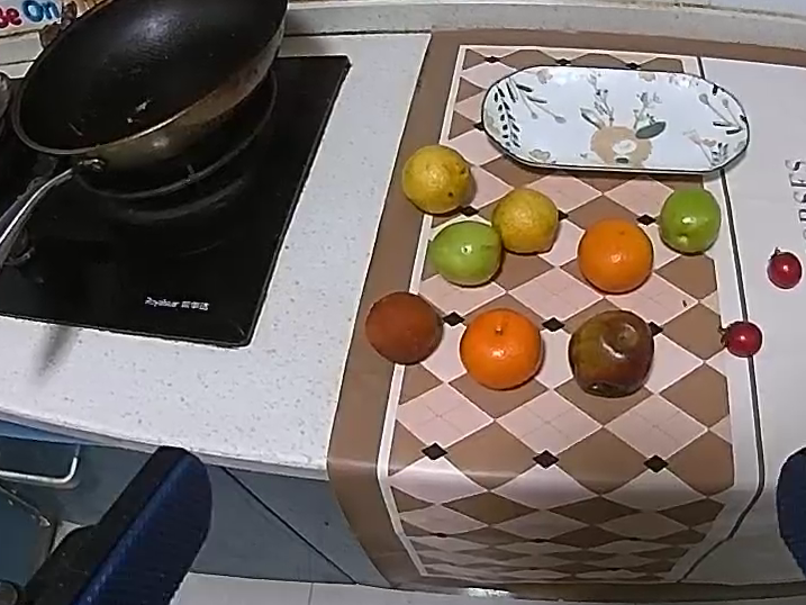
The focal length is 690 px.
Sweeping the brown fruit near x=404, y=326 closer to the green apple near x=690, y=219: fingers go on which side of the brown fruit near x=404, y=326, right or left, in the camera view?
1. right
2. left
2.
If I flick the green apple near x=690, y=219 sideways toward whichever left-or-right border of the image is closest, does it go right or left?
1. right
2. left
1.
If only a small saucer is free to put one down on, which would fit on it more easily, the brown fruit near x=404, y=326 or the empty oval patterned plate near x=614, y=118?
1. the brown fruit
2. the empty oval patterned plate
1.
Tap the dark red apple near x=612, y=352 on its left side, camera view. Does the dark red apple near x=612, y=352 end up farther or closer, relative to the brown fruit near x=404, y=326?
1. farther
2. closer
1.
